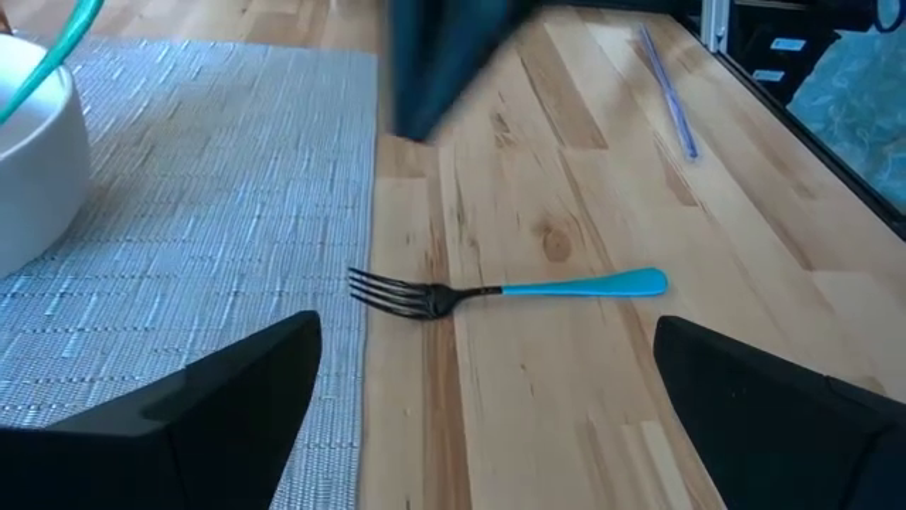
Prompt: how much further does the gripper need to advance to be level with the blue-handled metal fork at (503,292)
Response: About 12.5 centimetres

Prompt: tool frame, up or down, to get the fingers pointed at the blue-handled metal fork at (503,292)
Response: Down

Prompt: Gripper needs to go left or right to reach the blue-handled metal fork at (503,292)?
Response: Right

